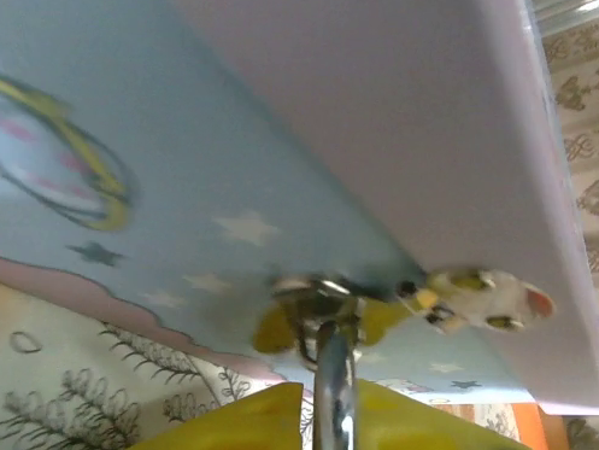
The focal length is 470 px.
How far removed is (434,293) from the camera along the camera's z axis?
6.4cm

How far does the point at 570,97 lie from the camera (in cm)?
59.1

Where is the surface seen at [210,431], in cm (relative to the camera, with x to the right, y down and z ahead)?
(-1.4, 3.2, 7.2)

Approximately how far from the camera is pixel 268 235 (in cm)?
5.7

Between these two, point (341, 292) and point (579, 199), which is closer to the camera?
point (341, 292)

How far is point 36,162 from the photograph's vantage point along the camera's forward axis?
4.7cm

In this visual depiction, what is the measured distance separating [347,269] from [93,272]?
0.036m

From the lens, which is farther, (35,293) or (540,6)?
(540,6)

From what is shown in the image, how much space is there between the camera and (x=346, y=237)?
0.056 m

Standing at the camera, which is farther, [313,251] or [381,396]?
[381,396]

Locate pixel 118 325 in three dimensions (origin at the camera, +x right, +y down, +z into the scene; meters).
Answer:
(-0.033, 0.018, 0.085)

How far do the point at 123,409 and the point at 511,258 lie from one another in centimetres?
7.0

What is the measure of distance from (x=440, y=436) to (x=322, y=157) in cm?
4.9

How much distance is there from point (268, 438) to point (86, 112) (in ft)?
0.170

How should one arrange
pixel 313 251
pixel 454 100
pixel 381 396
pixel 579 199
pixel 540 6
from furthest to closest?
pixel 540 6 > pixel 579 199 > pixel 381 396 > pixel 313 251 > pixel 454 100

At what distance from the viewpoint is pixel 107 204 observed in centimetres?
5.3

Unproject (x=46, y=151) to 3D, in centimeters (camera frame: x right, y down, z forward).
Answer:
(-2.5, -0.7, 4.6)

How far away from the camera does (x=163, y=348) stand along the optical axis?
0.309ft

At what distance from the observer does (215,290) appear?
0.070m

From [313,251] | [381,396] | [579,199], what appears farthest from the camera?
[579,199]

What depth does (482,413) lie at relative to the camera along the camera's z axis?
27.8cm

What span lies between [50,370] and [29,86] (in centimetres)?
5.2

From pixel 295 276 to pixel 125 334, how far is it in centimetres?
4.1
